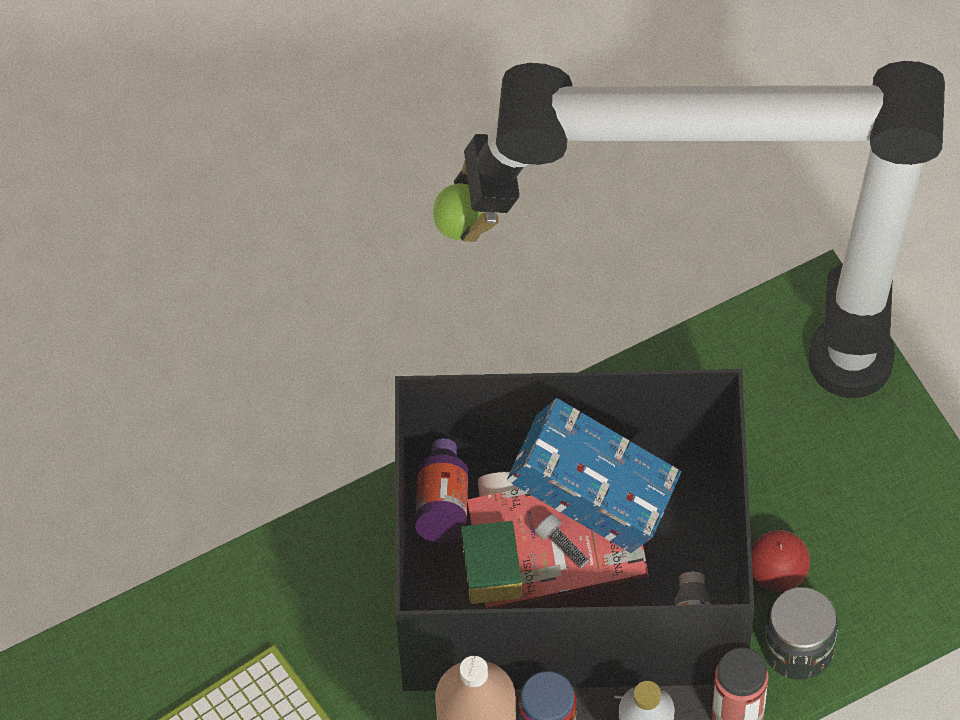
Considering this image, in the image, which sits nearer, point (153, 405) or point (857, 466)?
point (857, 466)

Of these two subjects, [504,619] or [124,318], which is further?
[124,318]

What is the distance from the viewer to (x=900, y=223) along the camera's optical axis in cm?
432.1

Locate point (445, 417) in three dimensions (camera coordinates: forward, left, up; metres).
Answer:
(4.514, 0.041, -0.068)

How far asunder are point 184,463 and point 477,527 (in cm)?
101.5

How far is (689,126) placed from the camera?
4.173m

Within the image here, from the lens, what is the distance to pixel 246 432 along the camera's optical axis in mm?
5380

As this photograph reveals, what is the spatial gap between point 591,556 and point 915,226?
1259 mm

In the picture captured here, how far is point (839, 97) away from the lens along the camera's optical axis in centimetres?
414.3

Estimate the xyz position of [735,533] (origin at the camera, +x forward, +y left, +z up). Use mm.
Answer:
(4558, -303, -206)

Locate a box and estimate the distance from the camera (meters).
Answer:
(594, 476), 4.363 meters

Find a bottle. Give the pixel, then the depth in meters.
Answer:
(441, 493), 4.450 meters

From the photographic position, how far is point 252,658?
449.4 centimetres

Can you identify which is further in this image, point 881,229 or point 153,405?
point 153,405

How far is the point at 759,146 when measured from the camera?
5.580 metres

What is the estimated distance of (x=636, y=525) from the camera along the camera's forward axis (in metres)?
4.362

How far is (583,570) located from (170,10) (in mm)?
1596

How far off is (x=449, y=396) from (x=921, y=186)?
4.273ft

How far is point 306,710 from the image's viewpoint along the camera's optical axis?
4.457 meters
